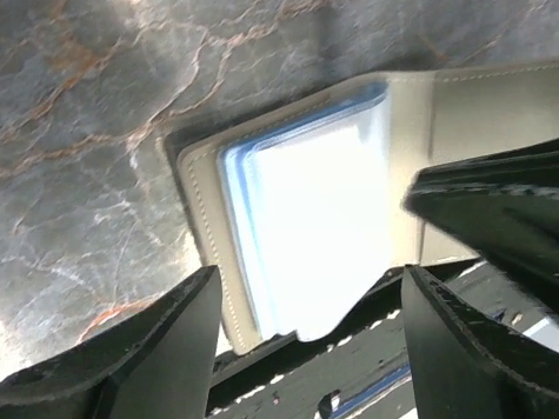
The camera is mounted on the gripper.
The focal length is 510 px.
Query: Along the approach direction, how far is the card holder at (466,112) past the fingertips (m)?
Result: 0.075
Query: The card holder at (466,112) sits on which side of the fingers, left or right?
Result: right
